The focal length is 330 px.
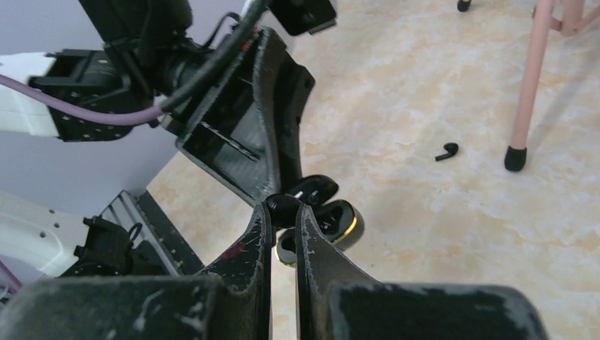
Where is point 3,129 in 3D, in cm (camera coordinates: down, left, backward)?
(-3.4, 25.1, -27.5)

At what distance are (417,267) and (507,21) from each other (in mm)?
394

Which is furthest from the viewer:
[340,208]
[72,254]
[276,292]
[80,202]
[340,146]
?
[80,202]

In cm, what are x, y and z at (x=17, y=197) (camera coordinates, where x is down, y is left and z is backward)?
(3.3, 33.3, -38.5)

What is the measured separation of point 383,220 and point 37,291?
39.5 cm

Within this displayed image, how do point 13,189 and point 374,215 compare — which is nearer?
point 374,215

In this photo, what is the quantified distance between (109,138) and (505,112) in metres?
0.44

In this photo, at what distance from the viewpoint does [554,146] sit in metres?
0.36

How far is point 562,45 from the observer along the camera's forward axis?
42.2cm

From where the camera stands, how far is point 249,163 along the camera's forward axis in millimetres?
200

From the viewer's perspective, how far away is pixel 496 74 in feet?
1.46

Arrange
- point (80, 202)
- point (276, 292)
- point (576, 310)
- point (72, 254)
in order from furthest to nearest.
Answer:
point (80, 202), point (72, 254), point (576, 310), point (276, 292)

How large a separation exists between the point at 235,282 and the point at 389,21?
667 mm

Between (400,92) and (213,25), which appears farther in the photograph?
(213,25)

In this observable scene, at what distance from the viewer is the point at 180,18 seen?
25.2 cm

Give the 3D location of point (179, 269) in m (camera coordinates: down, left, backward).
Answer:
(0.159, 0.194, -0.531)

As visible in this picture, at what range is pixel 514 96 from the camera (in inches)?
16.30

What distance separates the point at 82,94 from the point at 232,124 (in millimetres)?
138

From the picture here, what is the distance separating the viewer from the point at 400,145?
456 mm

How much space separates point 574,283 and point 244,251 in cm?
32.5

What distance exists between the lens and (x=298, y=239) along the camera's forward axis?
0.11 meters

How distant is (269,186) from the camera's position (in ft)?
0.62

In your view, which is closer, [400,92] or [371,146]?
[371,146]
